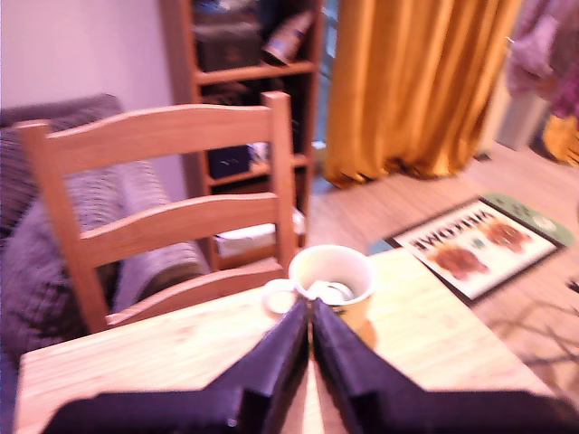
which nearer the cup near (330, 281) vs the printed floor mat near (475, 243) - the cup
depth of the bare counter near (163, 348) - 1.4 feet
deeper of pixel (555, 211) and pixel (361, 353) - pixel (555, 211)
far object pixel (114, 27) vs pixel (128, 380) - pixel (114, 27)
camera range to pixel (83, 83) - 4.1 feet
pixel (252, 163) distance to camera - 4.5 feet
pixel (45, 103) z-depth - 4.0 feet
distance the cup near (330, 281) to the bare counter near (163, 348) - 0.6 feet
